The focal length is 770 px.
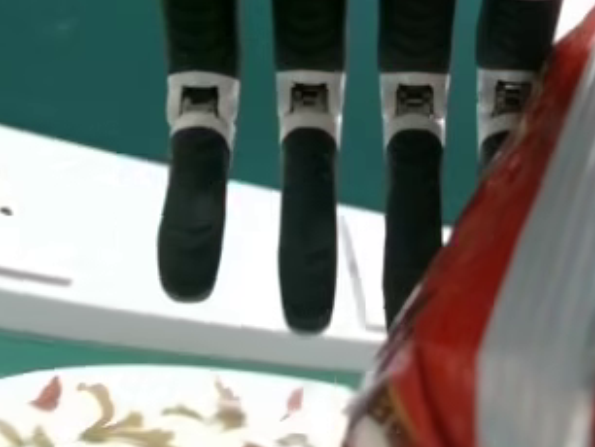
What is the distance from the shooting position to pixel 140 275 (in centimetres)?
41.4

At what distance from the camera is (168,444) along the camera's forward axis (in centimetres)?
27.4

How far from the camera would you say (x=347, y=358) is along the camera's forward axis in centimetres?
45.1

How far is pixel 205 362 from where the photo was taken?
416 millimetres

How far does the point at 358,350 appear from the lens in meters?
0.450
